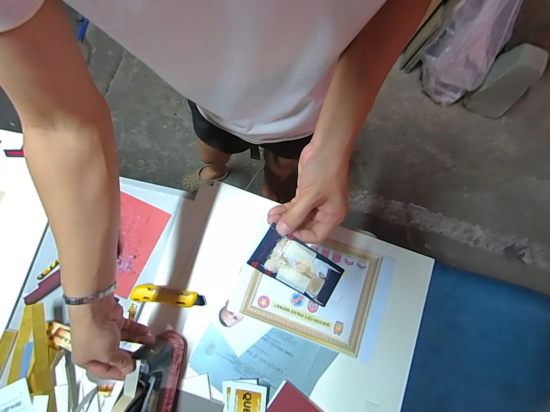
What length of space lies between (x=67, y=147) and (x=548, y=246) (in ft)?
6.048

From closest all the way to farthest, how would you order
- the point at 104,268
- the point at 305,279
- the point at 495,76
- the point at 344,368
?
the point at 305,279 < the point at 104,268 < the point at 344,368 < the point at 495,76

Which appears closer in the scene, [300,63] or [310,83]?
[300,63]

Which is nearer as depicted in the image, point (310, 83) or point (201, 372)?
point (310, 83)

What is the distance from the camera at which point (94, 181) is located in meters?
0.305

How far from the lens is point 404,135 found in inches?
53.89

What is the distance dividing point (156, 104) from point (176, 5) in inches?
58.60

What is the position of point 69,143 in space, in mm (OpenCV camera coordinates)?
(-225, -69, 280)

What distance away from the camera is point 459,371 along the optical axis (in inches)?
29.43

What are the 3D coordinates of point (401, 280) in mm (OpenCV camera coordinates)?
(260, 153, 524)

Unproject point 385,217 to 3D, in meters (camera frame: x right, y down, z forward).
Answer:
(0.554, 0.058, 1.275)

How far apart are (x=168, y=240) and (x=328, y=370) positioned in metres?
0.420

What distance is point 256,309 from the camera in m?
0.518

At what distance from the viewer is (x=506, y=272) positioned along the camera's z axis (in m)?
1.271

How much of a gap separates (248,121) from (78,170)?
0.260 m

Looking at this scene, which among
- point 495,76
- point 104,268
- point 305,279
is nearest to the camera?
point 305,279

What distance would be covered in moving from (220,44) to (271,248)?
8.97 inches

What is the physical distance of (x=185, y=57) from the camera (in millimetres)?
274

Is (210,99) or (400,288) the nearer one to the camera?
(210,99)

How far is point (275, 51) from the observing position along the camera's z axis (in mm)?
287

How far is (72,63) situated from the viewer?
0.246m

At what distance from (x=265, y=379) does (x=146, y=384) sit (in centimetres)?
20.9

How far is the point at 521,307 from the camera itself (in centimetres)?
79.8
